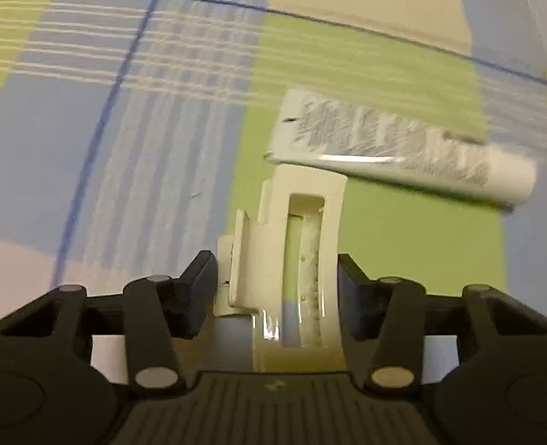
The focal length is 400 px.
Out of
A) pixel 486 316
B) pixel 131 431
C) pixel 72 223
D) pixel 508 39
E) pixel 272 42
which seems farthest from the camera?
pixel 508 39

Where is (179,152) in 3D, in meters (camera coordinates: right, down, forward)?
(-0.047, -0.034, 0.196)

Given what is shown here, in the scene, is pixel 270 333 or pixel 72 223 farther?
pixel 72 223

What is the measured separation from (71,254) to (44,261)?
0.58 inches

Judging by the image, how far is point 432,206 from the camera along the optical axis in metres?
0.202

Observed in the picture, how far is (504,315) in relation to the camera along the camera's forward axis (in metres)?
0.086

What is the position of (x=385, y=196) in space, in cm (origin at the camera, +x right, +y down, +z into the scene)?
(5.7, -1.3, 20.1)

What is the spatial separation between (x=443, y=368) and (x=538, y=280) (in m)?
0.082

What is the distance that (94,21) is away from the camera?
0.216m

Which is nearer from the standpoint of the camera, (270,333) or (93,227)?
(270,333)

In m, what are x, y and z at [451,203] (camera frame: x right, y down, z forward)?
(0.096, -0.008, 0.203)

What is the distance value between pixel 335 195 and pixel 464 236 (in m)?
0.088

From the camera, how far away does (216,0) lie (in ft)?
0.756

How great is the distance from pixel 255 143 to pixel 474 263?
0.132m

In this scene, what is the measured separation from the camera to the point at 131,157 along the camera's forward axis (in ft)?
0.631

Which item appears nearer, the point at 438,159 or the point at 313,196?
the point at 313,196

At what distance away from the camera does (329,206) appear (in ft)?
0.519

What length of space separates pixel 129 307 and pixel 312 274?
3.35 inches

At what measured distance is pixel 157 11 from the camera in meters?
0.223

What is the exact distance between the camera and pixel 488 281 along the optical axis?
0.630 feet

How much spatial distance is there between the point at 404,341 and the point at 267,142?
14.5cm

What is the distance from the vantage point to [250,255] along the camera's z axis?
154mm

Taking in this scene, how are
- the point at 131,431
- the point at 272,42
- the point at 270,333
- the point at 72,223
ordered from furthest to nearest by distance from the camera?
the point at 272,42 → the point at 72,223 → the point at 270,333 → the point at 131,431
